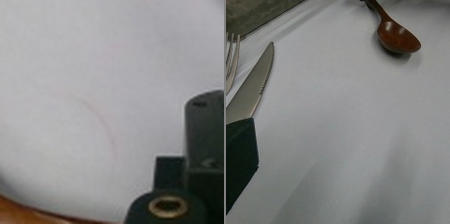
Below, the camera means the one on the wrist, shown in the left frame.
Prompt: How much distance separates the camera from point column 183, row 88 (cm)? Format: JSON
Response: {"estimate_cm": 12.6}

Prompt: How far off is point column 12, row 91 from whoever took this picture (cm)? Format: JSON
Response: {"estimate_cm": 13.6}

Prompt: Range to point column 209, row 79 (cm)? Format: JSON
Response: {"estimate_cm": 12.6}

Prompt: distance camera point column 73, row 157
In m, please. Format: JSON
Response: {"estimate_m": 0.125}

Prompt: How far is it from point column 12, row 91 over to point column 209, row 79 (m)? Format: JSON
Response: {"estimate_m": 0.054}

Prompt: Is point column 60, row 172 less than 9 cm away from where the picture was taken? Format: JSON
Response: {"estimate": false}

